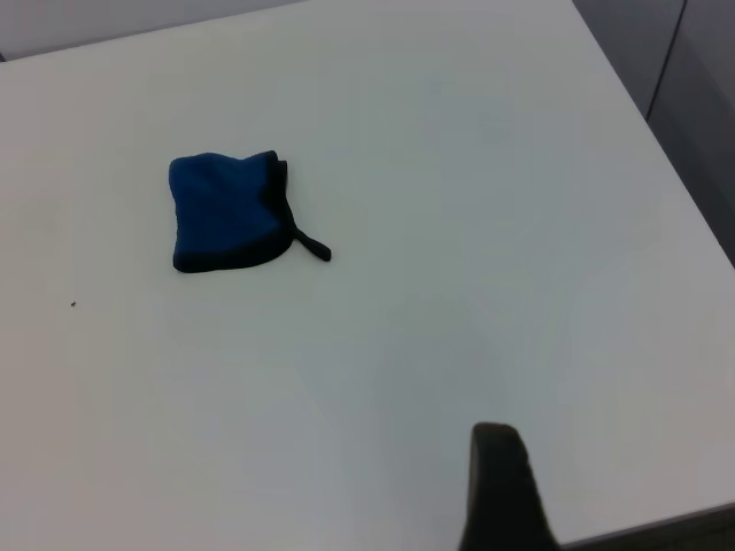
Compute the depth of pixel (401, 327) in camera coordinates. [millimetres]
536
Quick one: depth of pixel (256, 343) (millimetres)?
536
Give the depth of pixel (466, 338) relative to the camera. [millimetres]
529
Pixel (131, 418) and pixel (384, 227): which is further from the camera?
pixel (384, 227)
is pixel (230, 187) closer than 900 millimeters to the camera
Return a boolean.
True
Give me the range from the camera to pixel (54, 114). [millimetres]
683
